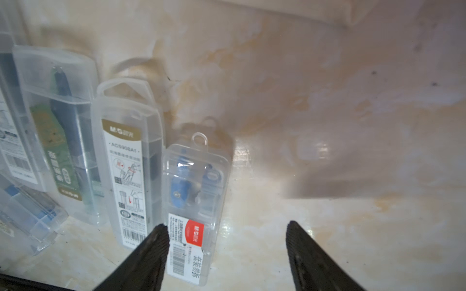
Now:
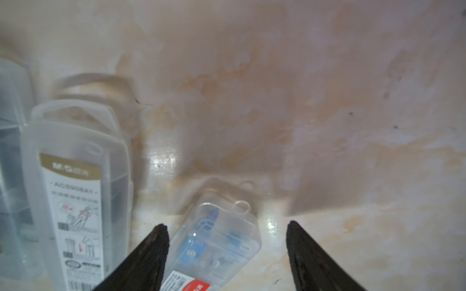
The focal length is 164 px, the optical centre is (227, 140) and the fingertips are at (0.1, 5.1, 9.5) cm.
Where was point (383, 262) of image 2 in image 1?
[432, 252]
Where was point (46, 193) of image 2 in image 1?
[106, 152]
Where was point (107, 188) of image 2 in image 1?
[146, 148]
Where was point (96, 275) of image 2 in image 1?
[141, 225]
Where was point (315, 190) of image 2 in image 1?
[337, 161]
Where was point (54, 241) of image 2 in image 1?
[113, 192]
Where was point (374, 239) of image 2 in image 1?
[418, 222]
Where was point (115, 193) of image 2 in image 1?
[152, 153]
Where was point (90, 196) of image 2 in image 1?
[135, 154]
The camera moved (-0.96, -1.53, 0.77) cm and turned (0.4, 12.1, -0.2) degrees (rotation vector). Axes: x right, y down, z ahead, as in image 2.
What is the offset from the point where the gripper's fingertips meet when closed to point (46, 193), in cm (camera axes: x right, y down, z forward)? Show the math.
Same point in image 1: (106, 152)
Lens distortion: small
Corrected for the turn = (106, 152) rotated by (-0.4, -12.1, 0.2) degrees = (41, 155)
Shift in y = 155 - 193 = -38 px
Pixels from centre = 155 - 140 = 15 px
Depth = (focal length * move down - pixels from centre * move ahead) / shift = (164 * (-1.53) - 15 * 0.77) / (-38) = (-250.92 - 11.55) / (-38) = -262.47 / (-38) = 6.9 cm
Right of the camera = (x - centre x) * depth / focal length = (46 - 227) * 6.9 / 164 = -7.6 cm
Down from the camera = (y - centre y) * depth / focal length = (193 - 140) * 6.9 / 164 = 2.2 cm
Offset = (right, down, depth) - fingertips = (-7.6, 2.2, 6.9) - (0.1, 5.1, 9.5) = (-7.7, -2.9, -2.6) cm
Between the fingers? no
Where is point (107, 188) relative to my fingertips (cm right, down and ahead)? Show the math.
Same point in image 1: (146, 148)
Lens distortion: small
Corrected for the turn = (146, 148) rotated by (-0.4, -12.1, 0.2) degrees = (97, 150)
Shift in y = 150 - 188 = -38 px
Pixels from centre = 150 - 140 = 10 px
Depth = (focal length * move down - pixels from centre * move ahead) / shift = (164 * (-1.53) - 10 * 0.77) / (-38) = (-250.92 - 7.7) / (-38) = -258.62 / (-38) = 6.8 cm
Right of the camera = (x - centre x) * depth / focal length = (107 - 227) * 6.8 / 164 = -5.0 cm
Down from the camera = (y - centre y) * depth / focal length = (188 - 140) * 6.8 / 164 = 2.0 cm
Offset = (right, down, depth) - fingertips = (-5.0, 2.0, 6.8) - (0.1, 5.1, 9.5) = (-5.1, -3.1, -2.7) cm
Between the fingers? no
